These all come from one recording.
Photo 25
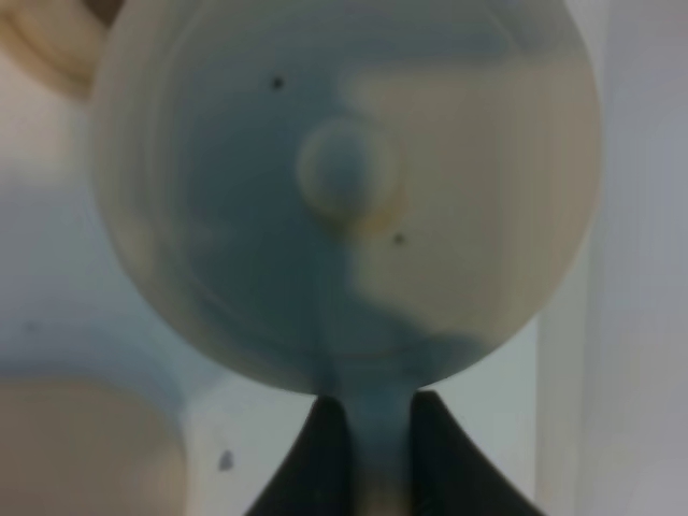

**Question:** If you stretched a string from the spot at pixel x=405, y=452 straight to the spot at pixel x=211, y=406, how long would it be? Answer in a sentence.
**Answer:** From the spot at pixel x=405, y=452 to the spot at pixel x=211, y=406 it is 130 mm.

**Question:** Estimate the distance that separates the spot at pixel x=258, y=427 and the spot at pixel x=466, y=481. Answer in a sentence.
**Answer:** From the spot at pixel x=258, y=427 to the spot at pixel x=466, y=481 it is 166 mm.

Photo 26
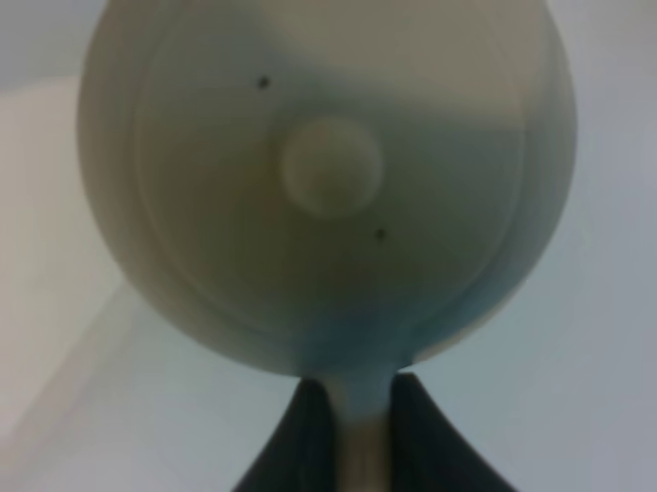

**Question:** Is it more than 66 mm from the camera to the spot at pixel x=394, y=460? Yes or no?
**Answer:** yes

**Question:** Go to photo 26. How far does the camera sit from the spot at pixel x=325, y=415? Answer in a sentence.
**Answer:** Seen from the camera, the spot at pixel x=325, y=415 lies at a depth of 100 mm.

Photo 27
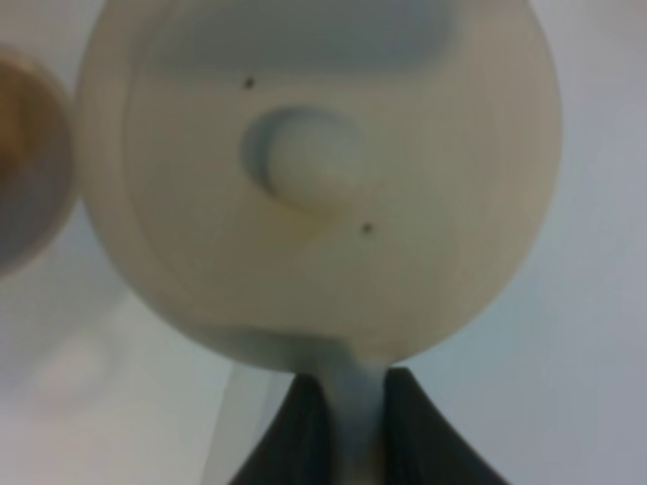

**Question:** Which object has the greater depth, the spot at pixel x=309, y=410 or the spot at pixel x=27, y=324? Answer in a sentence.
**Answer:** Between the spot at pixel x=309, y=410 and the spot at pixel x=27, y=324, the object deeper in the scene is the spot at pixel x=27, y=324.

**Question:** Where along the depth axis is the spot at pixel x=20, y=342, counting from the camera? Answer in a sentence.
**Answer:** The estimated depth of the spot at pixel x=20, y=342 from the camera is 210 mm.

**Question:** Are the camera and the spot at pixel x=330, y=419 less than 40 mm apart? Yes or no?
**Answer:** no

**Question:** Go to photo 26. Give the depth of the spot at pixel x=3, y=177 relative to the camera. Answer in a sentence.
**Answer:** The spot at pixel x=3, y=177 is at a depth of 196 mm.

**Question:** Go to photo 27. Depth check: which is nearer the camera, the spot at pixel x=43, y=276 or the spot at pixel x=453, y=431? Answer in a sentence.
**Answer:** Looking at the spot at pixel x=43, y=276 and the spot at pixel x=453, y=431, the camera sits closer to the spot at pixel x=453, y=431.

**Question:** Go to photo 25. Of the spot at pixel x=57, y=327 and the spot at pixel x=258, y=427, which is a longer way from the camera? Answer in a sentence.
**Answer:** Comparing the spot at pixel x=258, y=427 and the spot at pixel x=57, y=327, the more distant object is the spot at pixel x=258, y=427.

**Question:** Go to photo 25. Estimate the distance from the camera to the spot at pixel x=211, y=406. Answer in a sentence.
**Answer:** The depth of the spot at pixel x=211, y=406 is 222 mm.

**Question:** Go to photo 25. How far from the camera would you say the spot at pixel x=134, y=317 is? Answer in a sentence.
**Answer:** The distance between the lens and the spot at pixel x=134, y=317 is 190 mm.

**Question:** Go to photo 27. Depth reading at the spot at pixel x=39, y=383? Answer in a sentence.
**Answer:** The distance between the camera and the spot at pixel x=39, y=383 comes out to 225 mm.

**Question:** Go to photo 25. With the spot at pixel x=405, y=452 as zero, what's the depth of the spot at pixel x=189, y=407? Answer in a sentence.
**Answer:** The difference in camera distance, the spot at pixel x=189, y=407 minus the spot at pixel x=405, y=452, is 109 mm.

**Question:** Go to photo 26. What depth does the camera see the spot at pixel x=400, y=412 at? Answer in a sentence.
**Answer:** In camera coordinates, the spot at pixel x=400, y=412 has a depth of 100 mm.

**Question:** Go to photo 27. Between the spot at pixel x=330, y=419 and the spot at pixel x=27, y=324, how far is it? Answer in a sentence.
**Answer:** Going straight from the spot at pixel x=27, y=324 to the spot at pixel x=330, y=419 covers 146 mm.

